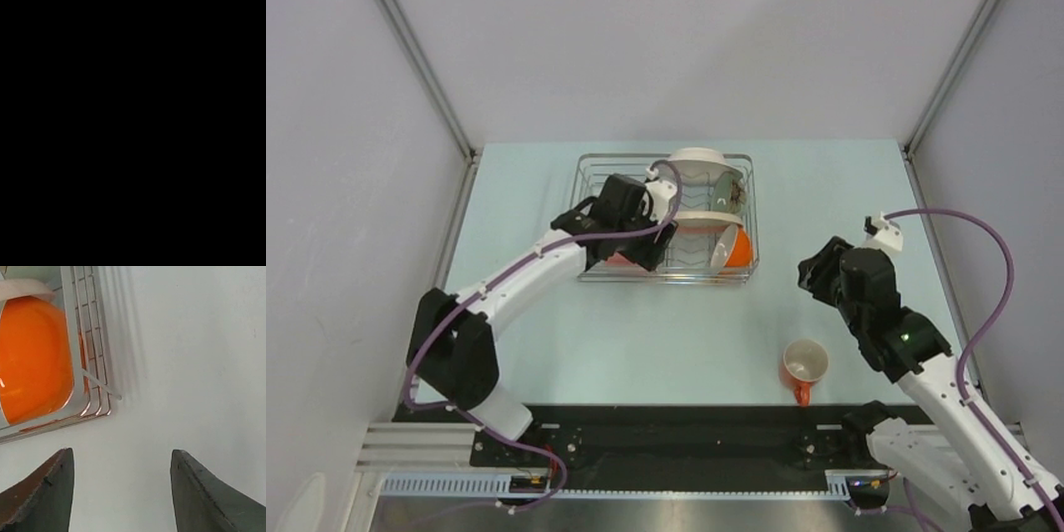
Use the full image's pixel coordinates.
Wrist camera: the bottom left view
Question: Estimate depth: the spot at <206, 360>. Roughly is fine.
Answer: roughly 35 centimeters

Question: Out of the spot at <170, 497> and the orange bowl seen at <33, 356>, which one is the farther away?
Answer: the spot at <170, 497>

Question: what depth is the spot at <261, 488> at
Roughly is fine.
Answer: roughly 31 centimeters

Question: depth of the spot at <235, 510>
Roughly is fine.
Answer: roughly 9 centimeters

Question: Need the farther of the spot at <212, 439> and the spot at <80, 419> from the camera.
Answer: the spot at <80, 419>

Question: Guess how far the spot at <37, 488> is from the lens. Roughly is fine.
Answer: roughly 10 centimeters

